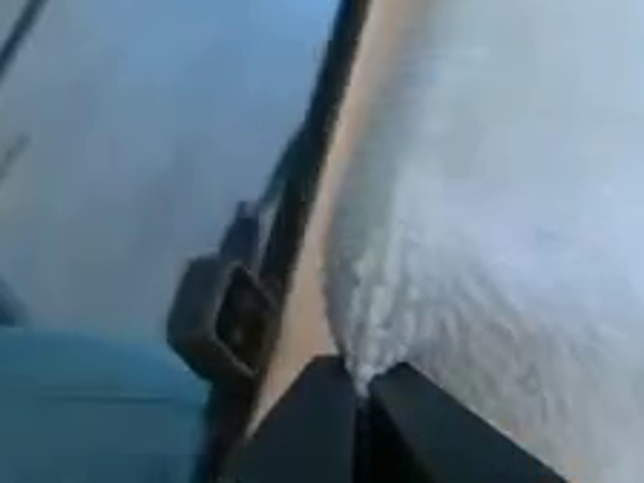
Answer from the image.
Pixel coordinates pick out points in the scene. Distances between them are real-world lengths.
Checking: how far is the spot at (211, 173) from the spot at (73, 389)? About 1.29m
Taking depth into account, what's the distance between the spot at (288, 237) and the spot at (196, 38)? About 1.77m
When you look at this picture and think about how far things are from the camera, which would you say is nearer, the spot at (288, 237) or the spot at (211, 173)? The spot at (288, 237)
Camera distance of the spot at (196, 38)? About 2.18m
